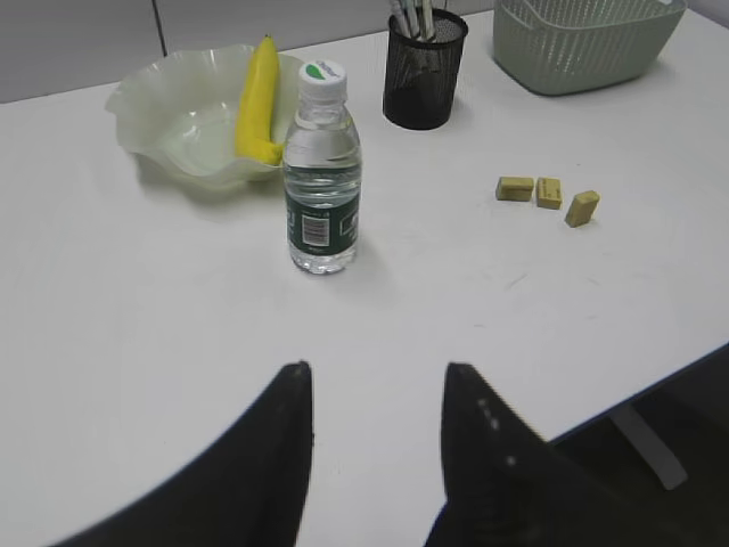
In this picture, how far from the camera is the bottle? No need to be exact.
40 cm
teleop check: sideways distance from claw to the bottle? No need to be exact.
3 cm left
